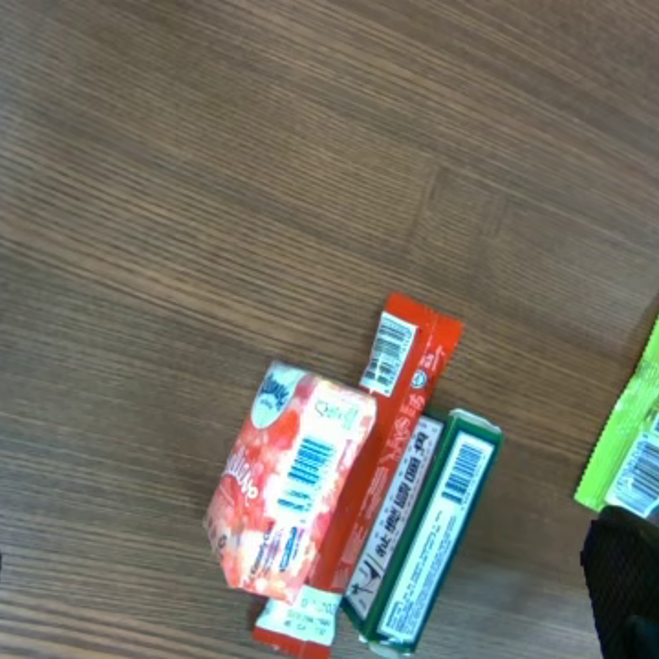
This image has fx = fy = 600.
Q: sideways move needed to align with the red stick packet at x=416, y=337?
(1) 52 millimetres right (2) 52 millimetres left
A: (1)
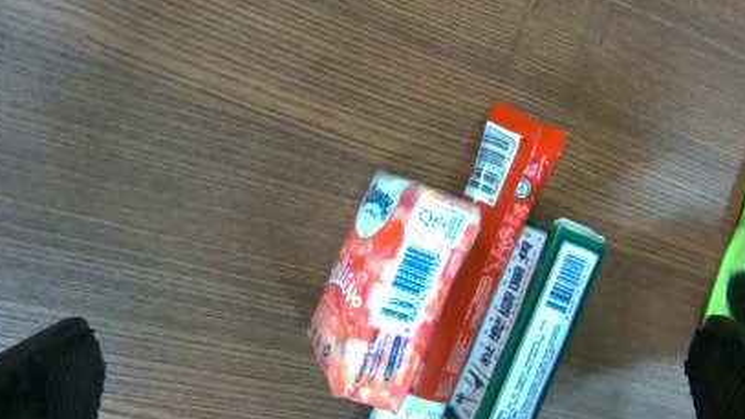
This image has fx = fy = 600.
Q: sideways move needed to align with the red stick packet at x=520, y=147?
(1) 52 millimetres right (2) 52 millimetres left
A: (1)
